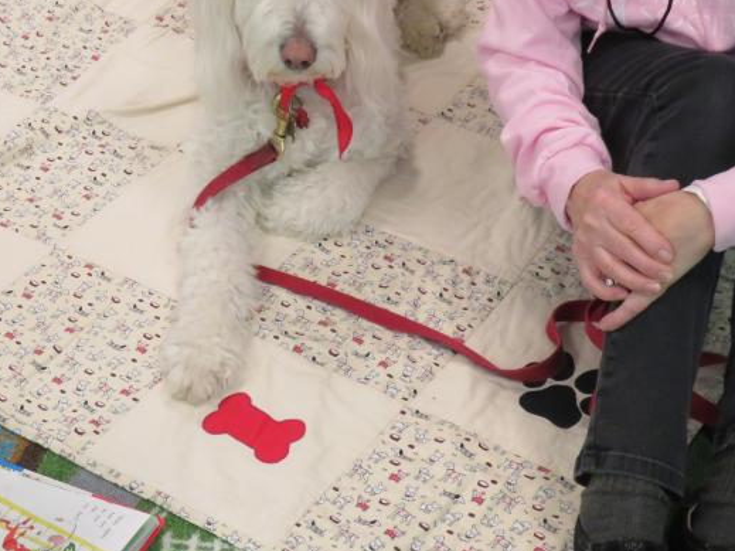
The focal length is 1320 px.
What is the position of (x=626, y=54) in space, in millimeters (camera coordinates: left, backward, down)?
(-356, -1901, -307)

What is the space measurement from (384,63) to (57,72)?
744 mm

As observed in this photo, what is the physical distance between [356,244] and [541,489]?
1.85 feet

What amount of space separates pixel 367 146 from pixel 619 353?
691 millimetres

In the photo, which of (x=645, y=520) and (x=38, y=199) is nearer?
(x=645, y=520)

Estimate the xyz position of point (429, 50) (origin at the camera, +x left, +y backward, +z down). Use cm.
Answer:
(-12, -260, -43)

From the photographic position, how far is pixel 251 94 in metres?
2.12

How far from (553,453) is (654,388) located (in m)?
0.31

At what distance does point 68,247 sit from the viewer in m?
2.19

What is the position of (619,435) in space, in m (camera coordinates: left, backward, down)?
(-0.30, -1.64, 0.19)

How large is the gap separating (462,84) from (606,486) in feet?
3.62

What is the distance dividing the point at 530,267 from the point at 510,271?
3cm

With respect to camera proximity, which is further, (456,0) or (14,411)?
(456,0)

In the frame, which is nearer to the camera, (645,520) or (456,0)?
(645,520)

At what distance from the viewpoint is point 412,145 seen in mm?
2388

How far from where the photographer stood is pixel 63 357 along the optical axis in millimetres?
2015

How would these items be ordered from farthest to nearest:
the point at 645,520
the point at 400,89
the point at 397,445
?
the point at 400,89 > the point at 397,445 > the point at 645,520

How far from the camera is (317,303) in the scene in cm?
212

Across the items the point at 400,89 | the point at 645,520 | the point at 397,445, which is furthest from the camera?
the point at 400,89

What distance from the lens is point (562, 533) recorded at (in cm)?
182

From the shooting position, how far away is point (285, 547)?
70.5 inches

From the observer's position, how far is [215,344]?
198cm

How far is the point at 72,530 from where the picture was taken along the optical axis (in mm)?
1743
